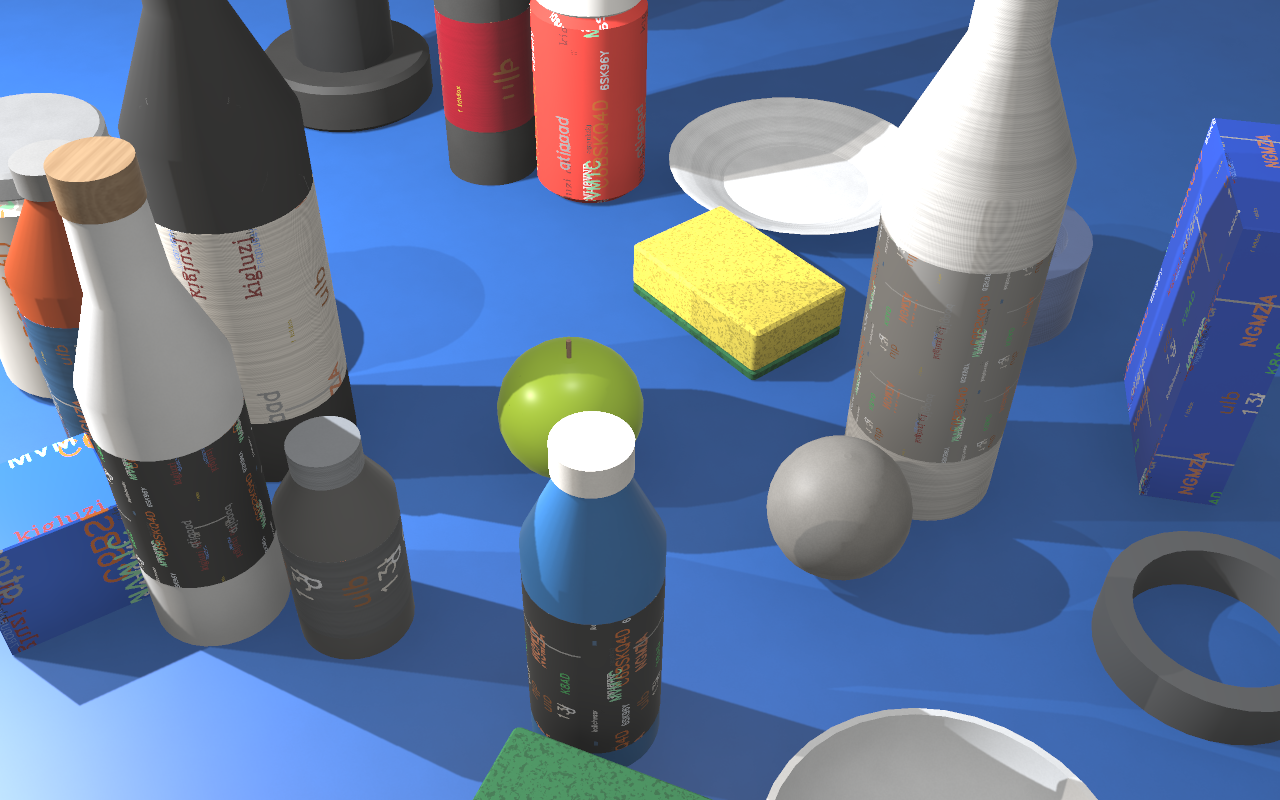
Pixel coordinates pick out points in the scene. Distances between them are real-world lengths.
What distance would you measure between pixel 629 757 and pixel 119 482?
23.2cm

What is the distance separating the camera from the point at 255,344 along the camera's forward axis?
23.34 inches

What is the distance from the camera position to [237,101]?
527 mm

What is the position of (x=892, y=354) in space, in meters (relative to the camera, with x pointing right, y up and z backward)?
(0.114, 0.021, -0.584)

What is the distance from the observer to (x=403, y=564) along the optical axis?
0.560 metres

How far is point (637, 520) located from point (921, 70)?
649 millimetres

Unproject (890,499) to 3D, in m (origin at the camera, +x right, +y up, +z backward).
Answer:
(0.111, -0.044, -0.570)

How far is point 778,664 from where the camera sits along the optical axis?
0.571 metres

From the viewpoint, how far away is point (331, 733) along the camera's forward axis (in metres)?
0.542

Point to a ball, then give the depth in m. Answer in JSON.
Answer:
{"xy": [839, 508], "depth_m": 0.564}

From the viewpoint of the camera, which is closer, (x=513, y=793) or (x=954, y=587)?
(x=513, y=793)

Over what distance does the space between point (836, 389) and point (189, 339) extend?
35.8 cm

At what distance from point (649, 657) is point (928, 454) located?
0.620 ft

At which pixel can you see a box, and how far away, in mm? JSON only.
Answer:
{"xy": [1210, 320], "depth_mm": 577}

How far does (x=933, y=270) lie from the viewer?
54.4cm

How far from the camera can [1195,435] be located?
0.620 meters

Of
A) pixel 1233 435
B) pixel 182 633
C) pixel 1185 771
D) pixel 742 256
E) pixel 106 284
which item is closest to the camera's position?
pixel 106 284

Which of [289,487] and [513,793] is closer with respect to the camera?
[513,793]

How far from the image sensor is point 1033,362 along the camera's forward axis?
0.730 m
